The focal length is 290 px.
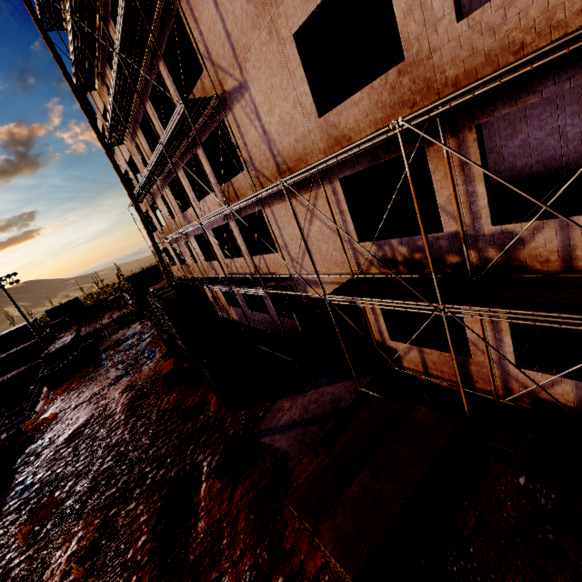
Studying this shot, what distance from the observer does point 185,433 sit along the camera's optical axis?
13352 mm

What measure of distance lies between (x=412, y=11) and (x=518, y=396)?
9738mm

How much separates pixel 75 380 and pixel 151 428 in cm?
1689

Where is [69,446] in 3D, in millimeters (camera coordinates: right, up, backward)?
(-12199, -8592, -16031)

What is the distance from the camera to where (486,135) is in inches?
489

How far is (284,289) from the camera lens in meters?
18.3

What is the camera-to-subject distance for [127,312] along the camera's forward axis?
50.4 meters

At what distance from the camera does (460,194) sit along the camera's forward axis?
6797mm

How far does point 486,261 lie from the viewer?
7.07 metres

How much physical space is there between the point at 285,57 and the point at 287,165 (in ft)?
10.1

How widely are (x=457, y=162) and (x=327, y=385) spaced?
9.06 m

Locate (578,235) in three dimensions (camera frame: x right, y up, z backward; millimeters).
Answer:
(5517, 1072, -5578)

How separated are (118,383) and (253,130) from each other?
809 inches

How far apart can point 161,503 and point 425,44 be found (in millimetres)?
15006

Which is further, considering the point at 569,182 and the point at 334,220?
the point at 334,220

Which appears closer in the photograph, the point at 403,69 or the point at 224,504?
the point at 403,69

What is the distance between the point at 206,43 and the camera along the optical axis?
35.6 feet

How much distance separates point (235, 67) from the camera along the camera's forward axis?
1036cm

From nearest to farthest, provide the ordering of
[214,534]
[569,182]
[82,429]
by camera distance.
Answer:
[569,182] → [214,534] → [82,429]

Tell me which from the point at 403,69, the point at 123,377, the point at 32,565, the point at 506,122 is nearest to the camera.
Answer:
the point at 403,69

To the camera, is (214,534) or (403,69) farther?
(214,534)

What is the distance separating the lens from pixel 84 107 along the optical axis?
1962 centimetres

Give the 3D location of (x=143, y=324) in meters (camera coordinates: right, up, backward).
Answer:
(-18.98, -4.26, -37.38)
